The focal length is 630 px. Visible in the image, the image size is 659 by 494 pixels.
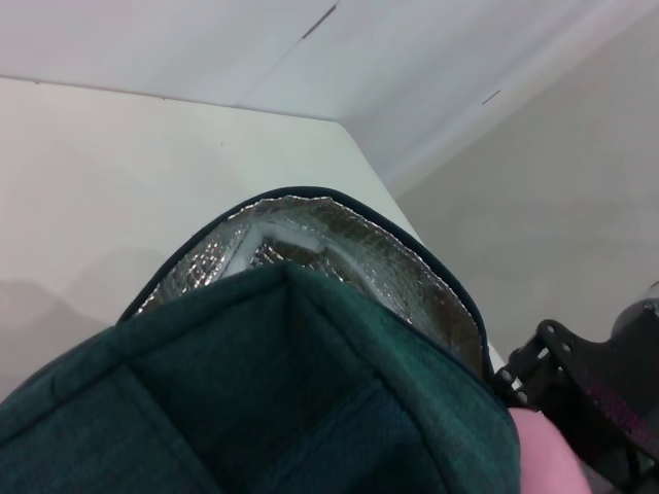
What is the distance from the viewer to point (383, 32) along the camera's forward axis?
25.95 inches

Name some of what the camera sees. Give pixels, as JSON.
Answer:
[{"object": "peach", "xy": [546, 453]}]

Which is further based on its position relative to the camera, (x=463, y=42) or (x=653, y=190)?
(x=653, y=190)

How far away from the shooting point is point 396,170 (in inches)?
50.59

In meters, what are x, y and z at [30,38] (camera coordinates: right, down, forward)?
(-0.182, -0.132, 0.394)

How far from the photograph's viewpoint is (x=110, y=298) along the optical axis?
38.9 cm

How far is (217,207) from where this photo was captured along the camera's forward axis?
531mm

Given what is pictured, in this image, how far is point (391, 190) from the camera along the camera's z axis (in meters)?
1.451

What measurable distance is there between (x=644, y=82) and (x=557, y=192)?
283 millimetres

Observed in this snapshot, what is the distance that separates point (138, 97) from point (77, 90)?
61 mm

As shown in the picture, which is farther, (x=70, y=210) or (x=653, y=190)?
(x=653, y=190)

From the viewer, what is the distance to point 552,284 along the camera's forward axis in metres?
1.485

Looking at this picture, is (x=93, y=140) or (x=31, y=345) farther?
(x=93, y=140)

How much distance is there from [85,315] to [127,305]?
0.032m

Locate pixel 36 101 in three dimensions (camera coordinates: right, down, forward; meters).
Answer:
(-0.194, -0.101, 0.430)

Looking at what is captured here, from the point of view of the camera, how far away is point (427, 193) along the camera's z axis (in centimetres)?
152.6

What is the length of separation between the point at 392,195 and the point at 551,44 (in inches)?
20.44

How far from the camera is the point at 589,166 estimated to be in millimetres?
1401
